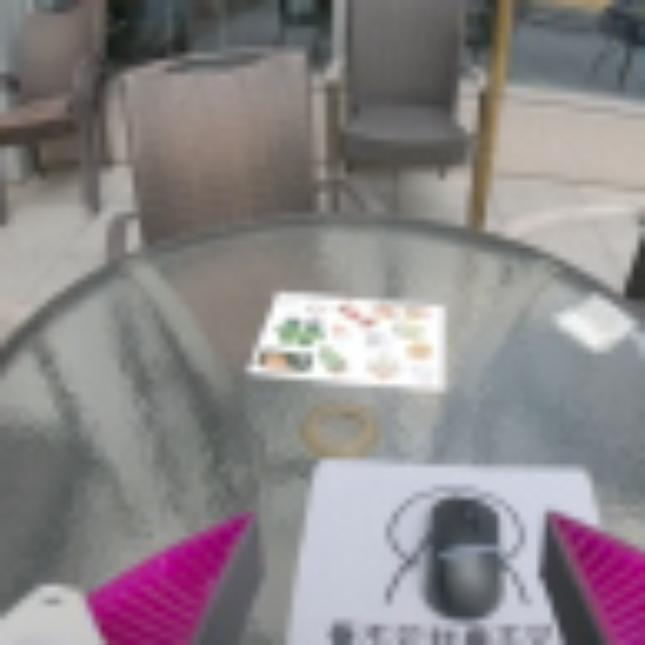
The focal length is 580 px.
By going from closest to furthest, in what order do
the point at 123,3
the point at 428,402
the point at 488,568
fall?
the point at 488,568 → the point at 428,402 → the point at 123,3

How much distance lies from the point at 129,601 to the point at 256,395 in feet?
1.715

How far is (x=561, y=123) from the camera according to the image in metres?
2.738

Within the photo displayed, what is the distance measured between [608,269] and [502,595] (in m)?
2.118

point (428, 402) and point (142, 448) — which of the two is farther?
point (428, 402)

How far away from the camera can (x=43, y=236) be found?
8.156 ft

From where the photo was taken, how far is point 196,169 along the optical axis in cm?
145.9

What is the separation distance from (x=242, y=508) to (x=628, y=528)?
1.183 ft

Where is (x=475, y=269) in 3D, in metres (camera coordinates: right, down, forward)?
(0.219, -0.077, 0.817)

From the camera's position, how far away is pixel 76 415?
60.4 centimetres

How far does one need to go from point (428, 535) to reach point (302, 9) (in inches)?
112.99

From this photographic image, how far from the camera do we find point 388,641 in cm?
40.8

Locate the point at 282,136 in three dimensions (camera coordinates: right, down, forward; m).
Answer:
(-0.114, -0.494, 1.498)

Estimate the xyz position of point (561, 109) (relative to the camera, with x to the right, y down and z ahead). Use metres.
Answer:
(1.225, -1.109, 2.699)

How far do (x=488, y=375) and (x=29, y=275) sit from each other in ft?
7.073

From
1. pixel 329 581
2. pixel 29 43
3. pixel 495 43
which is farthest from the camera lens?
pixel 29 43

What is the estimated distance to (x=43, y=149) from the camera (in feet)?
9.851

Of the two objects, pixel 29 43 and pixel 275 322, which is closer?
pixel 275 322

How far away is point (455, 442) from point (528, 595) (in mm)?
183

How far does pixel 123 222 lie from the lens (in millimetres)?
1262

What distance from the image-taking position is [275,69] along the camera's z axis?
1434 mm

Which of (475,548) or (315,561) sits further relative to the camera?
(315,561)

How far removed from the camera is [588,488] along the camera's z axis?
50.9 cm
